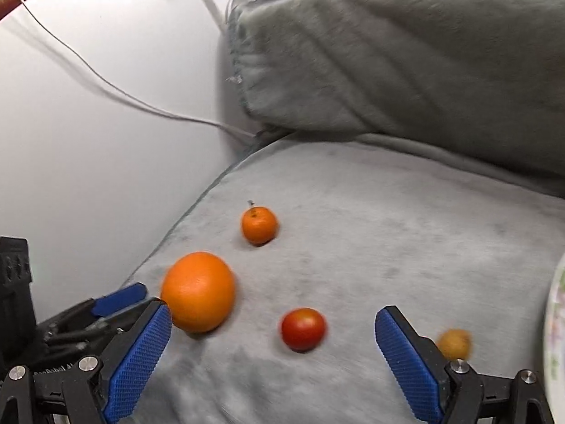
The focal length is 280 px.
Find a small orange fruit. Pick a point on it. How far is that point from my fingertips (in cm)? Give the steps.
Where the fingertips would meet: at (272, 307), depth ≈ 12.9 cm
Small orange fruit: at (199, 285), depth ≈ 21.3 cm
Forward = object depth - fingertip depth = 21.3 - 12.9 = 8.4 cm
Right of the fingertips ≈ -5.7 cm
Down from the fingertips ≈ 0.7 cm
Total distance = √(forward² + right² + down²) = √(8.4² + (-5.7)² + 0.7²) = 10.2 cm
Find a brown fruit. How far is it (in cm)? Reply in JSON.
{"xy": [455, 342], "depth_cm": 13.0}
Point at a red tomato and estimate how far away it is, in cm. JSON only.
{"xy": [302, 328], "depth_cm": 18.3}
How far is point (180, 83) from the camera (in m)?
0.322
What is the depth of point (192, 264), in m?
0.226
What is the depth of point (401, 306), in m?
0.182
